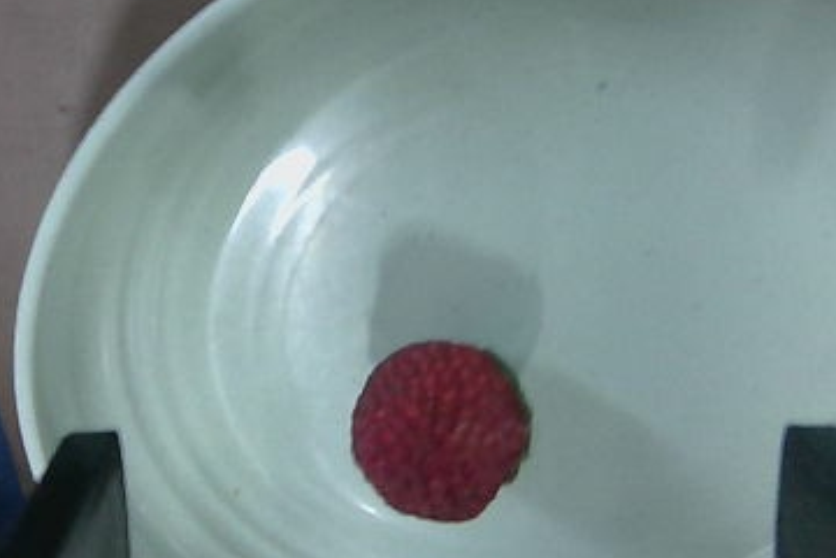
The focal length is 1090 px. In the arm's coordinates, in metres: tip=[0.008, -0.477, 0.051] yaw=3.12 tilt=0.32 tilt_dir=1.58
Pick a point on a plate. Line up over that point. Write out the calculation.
Plate: pixel (711, 140)
Where the gripper would land: (436, 272)
Gap right in the image: about 0.046 m
Gap up in the image: about 0.026 m
Image right, in the arm's axes = (cos(yaw), sin(yaw)) = (cos(3.12), sin(3.12)) = (-1.000, 0.022)
Image up, in the arm's axes = (-sin(yaw), cos(yaw)) = (-0.022, -1.000)
Move = gap right * image right + gap up * image up = 0.046 * (-1.000, 0.022) + 0.026 * (-0.022, -1.000) = (-0.047, -0.025) m
Target = tip + move = (0.008, -0.477) + (-0.047, -0.025) = (-0.039, -0.502) m
Distance to move = sqrt((-0.047)^2 + (-0.025)^2) = 0.053 m
Lined up already (within 0.02 m)? 0.053 >= 0.02, so no
